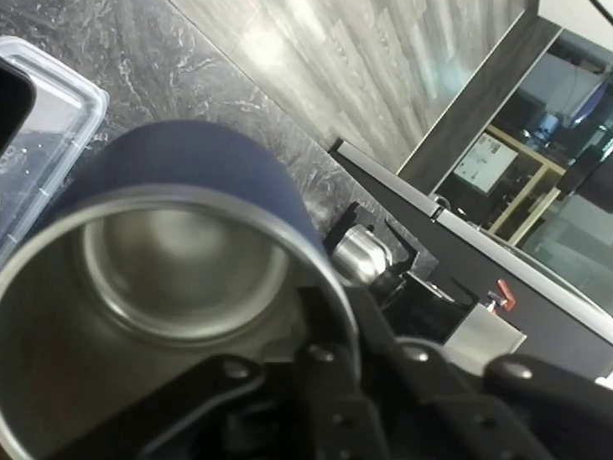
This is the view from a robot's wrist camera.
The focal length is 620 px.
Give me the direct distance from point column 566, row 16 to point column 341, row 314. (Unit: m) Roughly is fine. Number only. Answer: 5.0
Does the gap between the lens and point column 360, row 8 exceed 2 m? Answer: Yep
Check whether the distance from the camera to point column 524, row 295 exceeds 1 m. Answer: Yep
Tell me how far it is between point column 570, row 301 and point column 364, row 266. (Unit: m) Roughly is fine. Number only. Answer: 2.1
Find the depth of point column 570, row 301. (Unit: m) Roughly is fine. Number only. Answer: 3.2
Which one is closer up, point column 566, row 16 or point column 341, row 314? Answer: point column 341, row 314
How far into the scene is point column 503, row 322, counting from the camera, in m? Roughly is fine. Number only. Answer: 1.4
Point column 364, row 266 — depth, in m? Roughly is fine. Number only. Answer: 1.4
